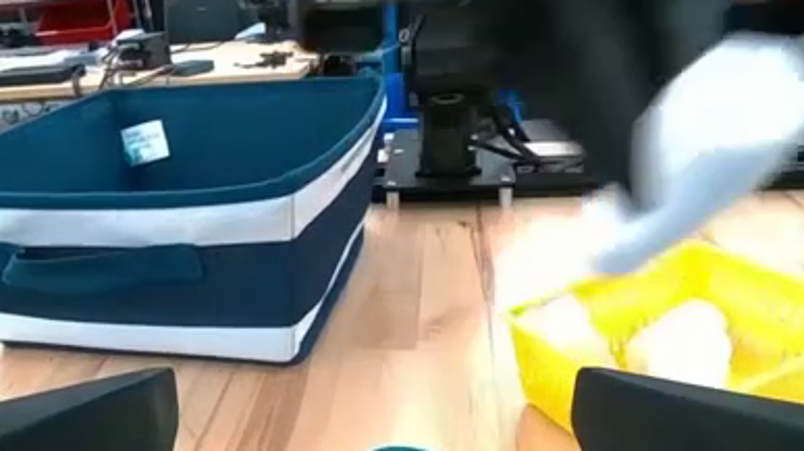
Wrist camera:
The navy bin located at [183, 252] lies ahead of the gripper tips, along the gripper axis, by 0.27 m.
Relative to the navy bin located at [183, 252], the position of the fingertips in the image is lower.
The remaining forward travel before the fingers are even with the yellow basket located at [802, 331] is 0.22 m.
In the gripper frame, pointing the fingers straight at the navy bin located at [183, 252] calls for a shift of 0.09 m to the left and 0.06 m down.
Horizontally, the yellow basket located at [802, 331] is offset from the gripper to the right.
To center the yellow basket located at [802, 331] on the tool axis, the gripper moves 0.24 m to the right and 0.08 m down.
